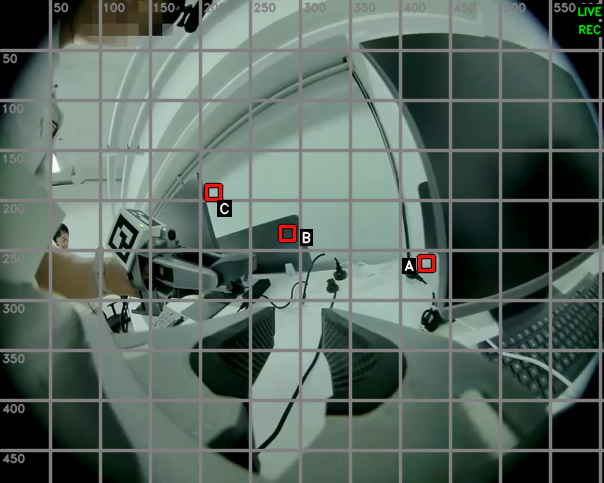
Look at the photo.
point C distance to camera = 103.4 centimetres
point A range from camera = 36.7 centimetres
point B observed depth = 57.1 centimetres
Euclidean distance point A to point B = 51.1 centimetres
